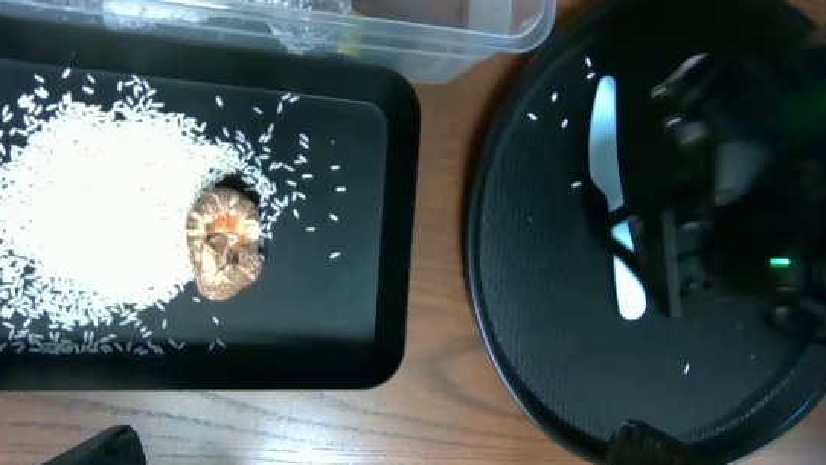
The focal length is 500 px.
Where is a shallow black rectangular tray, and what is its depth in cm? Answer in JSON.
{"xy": [314, 325], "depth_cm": 32.3}
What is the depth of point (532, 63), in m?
0.33
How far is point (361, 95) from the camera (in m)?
0.31
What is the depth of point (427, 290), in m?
0.34
